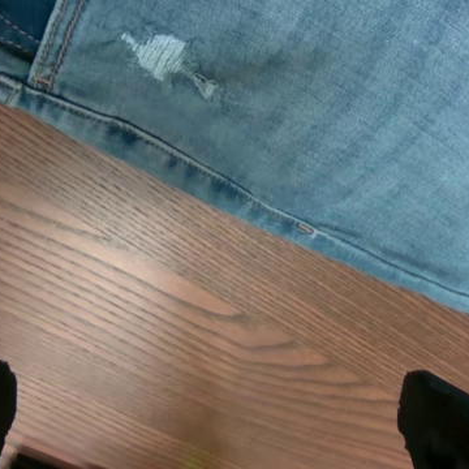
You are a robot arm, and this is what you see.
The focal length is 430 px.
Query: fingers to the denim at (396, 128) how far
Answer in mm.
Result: 158
